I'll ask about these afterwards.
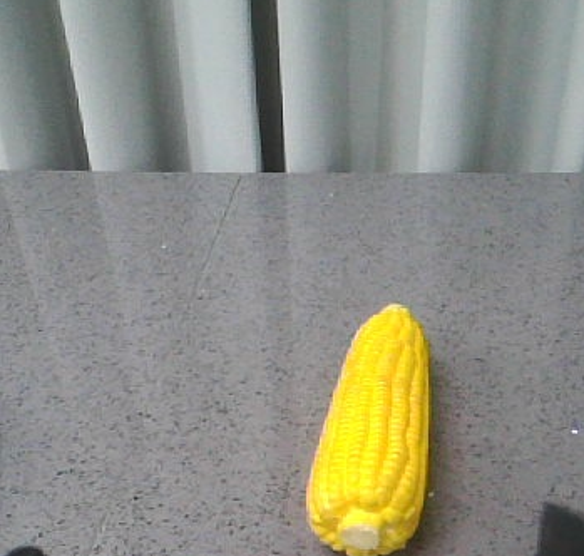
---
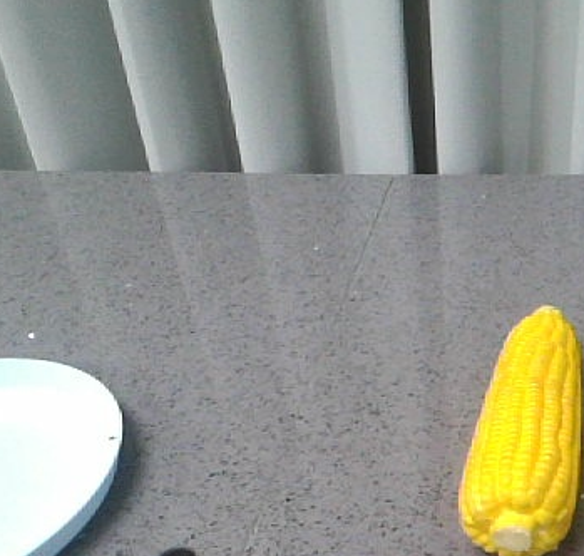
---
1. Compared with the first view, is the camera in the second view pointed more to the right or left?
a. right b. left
b.
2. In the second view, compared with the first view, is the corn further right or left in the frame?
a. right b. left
a.
